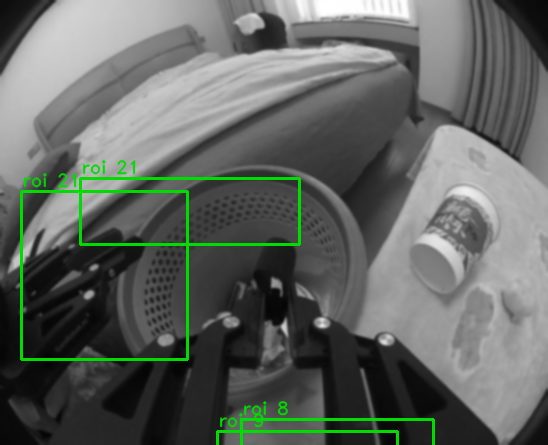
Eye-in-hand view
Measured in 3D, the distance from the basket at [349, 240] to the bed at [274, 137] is 24.6 centimetres.
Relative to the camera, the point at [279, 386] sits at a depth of 11.1 centimetres.
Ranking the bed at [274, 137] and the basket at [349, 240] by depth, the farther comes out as the bed.
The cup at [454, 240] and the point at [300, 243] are 22.1 centimetres apart.
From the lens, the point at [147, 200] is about 27.1 centimetres away.
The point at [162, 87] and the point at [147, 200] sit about 138.5 centimetres from each other.
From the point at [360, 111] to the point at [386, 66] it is 42.3 centimetres.
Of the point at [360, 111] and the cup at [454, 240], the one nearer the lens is the cup at [454, 240].
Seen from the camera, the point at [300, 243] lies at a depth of 31.1 centimetres.
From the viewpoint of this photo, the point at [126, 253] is 12.2 centimetres away.
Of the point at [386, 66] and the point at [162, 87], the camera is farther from the point at [162, 87].
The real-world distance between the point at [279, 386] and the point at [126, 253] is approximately 13.9 centimetres.
